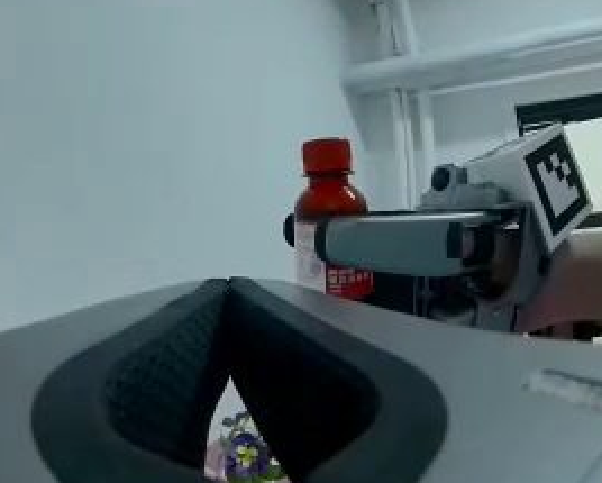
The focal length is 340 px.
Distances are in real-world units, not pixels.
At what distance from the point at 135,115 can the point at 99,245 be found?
0.349 m

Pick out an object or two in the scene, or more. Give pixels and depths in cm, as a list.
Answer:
- bottle (329,212): 19.0 cm

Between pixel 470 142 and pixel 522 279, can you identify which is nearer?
pixel 522 279

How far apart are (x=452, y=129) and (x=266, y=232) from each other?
1.667 metres

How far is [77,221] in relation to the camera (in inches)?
26.96

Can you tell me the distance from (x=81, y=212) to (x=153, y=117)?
0.326 m

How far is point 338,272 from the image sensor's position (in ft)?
0.611

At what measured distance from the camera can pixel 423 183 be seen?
7.515 feet

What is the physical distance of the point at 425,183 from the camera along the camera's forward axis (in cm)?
227.8

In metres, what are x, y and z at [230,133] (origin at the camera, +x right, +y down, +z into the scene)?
(-0.242, -0.366, 1.121)

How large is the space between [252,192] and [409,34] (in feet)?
5.196

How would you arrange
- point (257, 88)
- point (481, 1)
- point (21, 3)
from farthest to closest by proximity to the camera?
point (481, 1) > point (257, 88) > point (21, 3)

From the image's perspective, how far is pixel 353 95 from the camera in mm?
2176

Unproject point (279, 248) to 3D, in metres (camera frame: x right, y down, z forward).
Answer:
(-0.089, 0.030, 1.492)

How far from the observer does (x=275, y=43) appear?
1.306 meters

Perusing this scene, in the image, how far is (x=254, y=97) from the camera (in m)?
1.220

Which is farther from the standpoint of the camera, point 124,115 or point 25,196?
point 124,115

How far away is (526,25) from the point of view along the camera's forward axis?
6.011 ft
